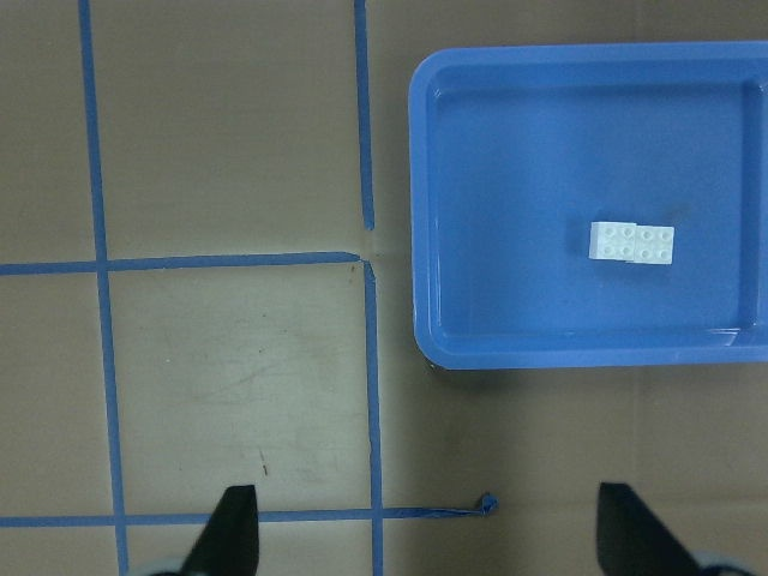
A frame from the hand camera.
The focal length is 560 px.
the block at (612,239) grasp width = 36 mm
